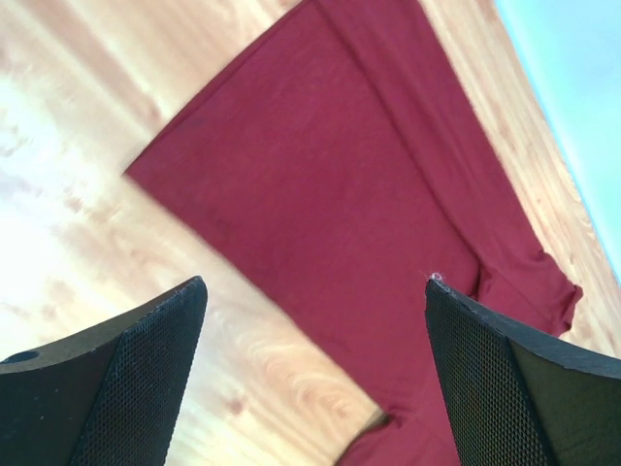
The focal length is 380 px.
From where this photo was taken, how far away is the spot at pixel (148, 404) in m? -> 0.098 meters
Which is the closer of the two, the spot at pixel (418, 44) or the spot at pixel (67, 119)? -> the spot at pixel (67, 119)
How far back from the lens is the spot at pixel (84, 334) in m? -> 0.088 meters
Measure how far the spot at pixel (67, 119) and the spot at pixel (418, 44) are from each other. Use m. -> 0.367 meters
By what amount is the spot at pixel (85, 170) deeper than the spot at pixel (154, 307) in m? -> 0.174 meters
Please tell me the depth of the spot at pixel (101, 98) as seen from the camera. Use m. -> 0.283 meters
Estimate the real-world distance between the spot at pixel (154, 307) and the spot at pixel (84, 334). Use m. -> 0.021 meters
